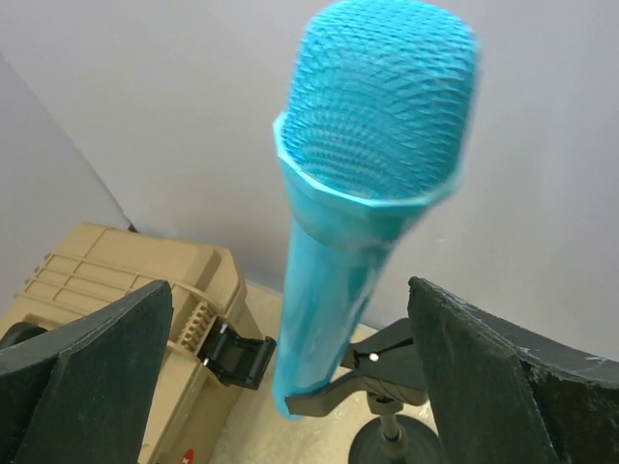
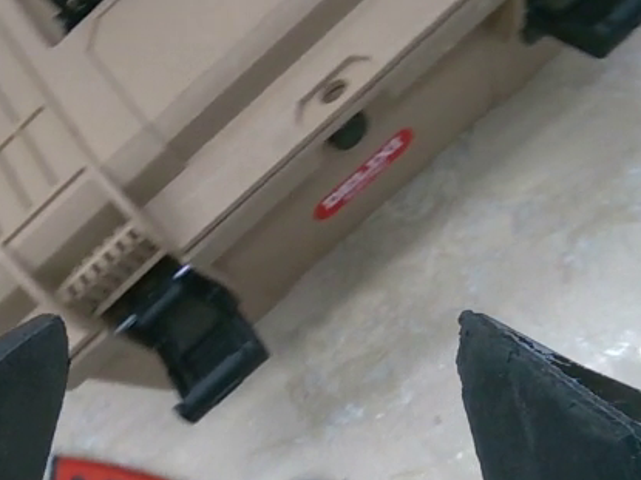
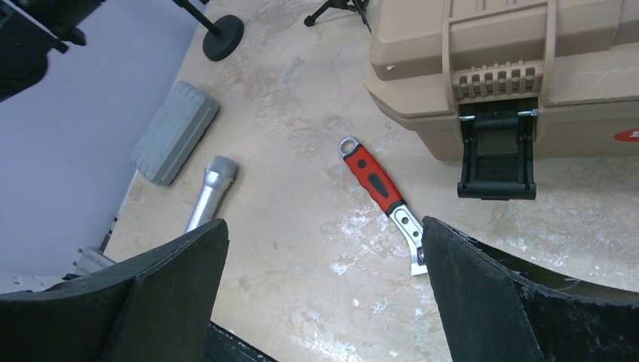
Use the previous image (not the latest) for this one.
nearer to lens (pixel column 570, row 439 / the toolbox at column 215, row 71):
Pixel column 570, row 439.
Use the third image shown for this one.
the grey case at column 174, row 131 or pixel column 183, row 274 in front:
Pixel column 183, row 274.
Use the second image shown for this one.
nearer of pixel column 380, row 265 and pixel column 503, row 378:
Pixel column 503, row 378.
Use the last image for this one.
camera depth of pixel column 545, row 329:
6.8 centimetres.
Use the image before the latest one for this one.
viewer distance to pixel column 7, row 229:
28.9 centimetres.
